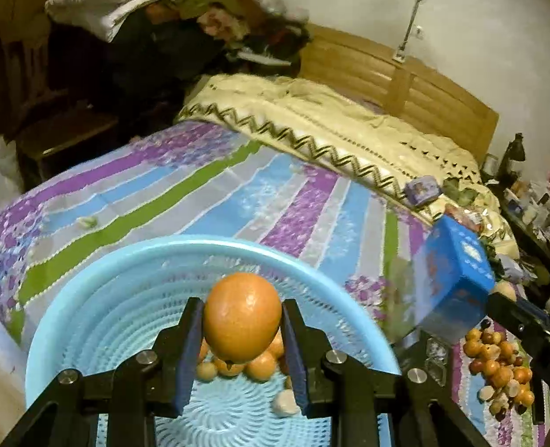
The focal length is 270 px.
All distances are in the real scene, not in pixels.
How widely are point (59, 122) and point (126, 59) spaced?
0.40 m

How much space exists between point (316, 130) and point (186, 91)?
0.72m

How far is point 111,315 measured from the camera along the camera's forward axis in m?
0.24

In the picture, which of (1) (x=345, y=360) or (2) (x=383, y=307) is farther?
(2) (x=383, y=307)

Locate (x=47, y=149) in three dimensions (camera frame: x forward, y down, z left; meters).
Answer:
(0.681, -0.280, 0.788)

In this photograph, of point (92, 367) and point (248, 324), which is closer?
point (248, 324)

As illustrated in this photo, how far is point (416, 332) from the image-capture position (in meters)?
0.30

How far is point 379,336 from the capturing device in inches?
10.83

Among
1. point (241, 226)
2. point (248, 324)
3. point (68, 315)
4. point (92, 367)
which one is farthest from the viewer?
point (241, 226)

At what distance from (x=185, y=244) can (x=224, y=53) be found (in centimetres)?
134.3

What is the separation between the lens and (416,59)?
1.37 m

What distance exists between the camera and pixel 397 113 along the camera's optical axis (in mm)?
1569

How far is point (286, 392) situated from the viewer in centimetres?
27.5

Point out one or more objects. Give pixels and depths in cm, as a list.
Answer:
- carton (455, 278): 27.9 cm
- folded cream quilt (335, 118): 107.4 cm
- light blue basket (104, 301): 23.4 cm

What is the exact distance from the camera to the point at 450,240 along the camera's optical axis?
0.34 metres

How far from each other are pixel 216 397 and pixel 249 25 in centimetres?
164.3

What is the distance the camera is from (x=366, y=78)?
154.9 cm

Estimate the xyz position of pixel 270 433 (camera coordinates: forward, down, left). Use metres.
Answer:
(0.241, 0.236, -0.002)
